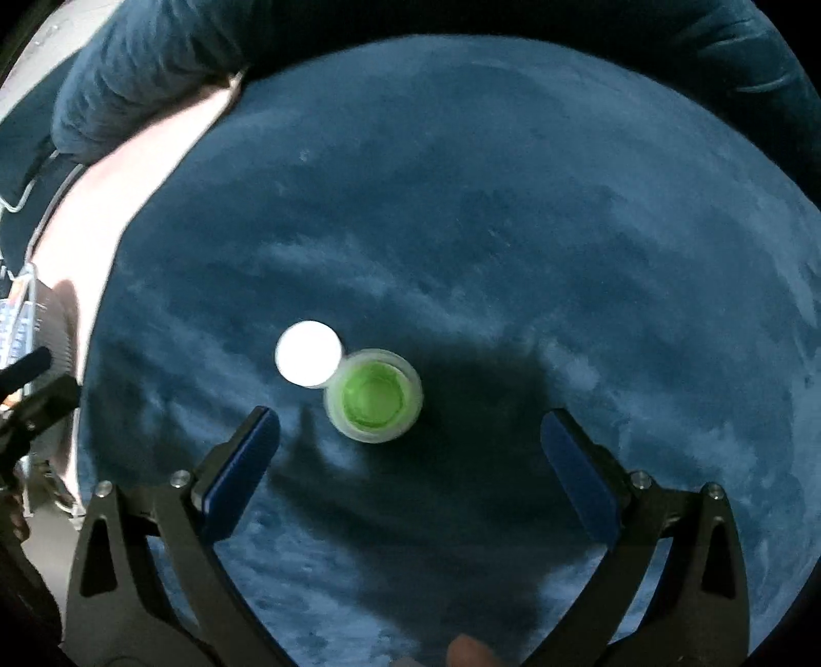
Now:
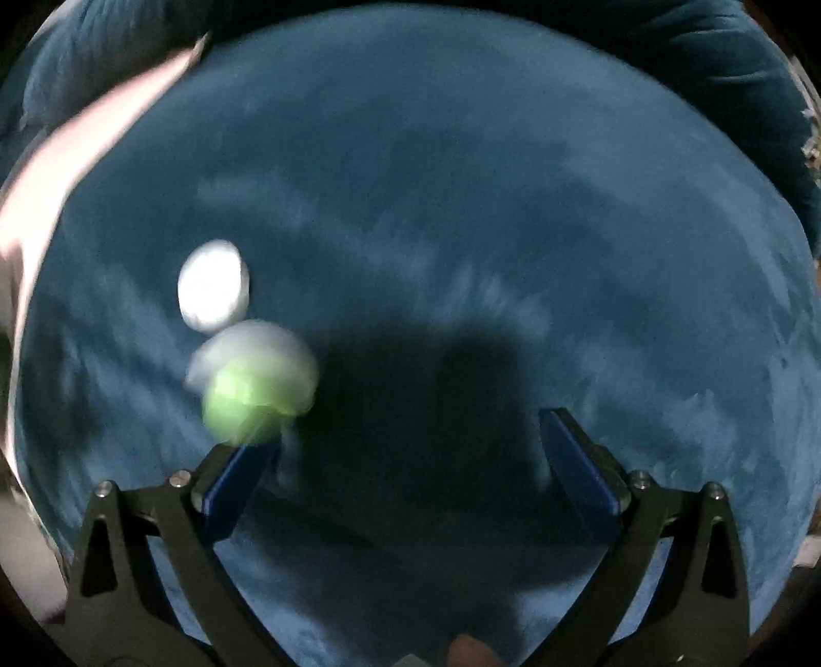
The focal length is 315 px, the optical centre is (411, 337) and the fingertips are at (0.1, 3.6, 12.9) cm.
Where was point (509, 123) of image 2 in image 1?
[554, 169]
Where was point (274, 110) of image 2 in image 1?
[332, 156]
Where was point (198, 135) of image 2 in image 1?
[256, 180]
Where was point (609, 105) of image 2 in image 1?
[641, 130]
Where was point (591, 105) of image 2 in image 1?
[625, 133]
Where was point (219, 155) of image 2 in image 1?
[285, 206]
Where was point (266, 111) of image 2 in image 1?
[323, 156]
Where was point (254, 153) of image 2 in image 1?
[322, 206]
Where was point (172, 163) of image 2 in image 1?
[234, 210]
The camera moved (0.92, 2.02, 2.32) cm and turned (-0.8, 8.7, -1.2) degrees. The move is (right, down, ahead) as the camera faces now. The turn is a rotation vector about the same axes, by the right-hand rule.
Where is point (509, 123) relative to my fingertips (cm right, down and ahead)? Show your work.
Same point in image 1: (554, 169)
Lens distortion: too large to triangulate
Depth by eye ~ 14.2 cm
Right of the camera ~ 5.6 cm
Down from the camera ~ -12.2 cm
Offset = (right, down, depth) - fingertips = (5.6, -12.2, 14.2) - (0.1, 3.6, 12.9) = (5.5, -15.8, 1.3) cm
If I closed now, would that point be between the fingertips? no
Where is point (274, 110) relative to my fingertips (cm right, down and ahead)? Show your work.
Same point in image 1: (332, 156)
Lens distortion: too large to triangulate
Depth by eye ~ 15.1 cm
Right of the camera ~ -8.9 cm
Down from the camera ~ -14.8 cm
Offset = (right, down, depth) - fingertips = (-8.9, -14.8, 15.1) - (0.1, 3.6, 12.9) = (-9.0, -18.4, 2.2) cm
If I closed now, would that point be between the fingertips? no
